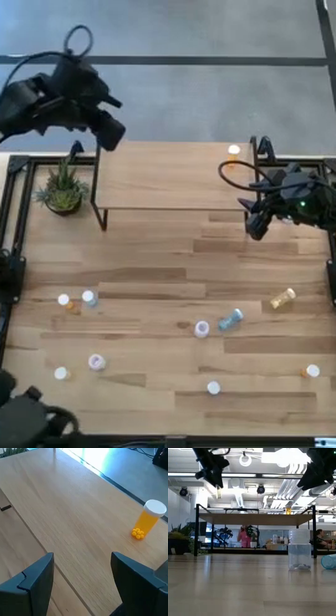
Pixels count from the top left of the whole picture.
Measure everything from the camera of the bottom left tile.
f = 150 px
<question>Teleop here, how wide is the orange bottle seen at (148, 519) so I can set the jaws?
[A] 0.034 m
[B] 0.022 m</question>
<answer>B</answer>
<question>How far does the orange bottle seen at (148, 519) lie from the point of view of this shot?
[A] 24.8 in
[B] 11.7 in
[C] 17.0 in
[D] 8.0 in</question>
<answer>D</answer>
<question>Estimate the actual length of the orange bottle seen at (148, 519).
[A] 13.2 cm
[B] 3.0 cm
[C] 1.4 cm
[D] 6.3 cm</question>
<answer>D</answer>
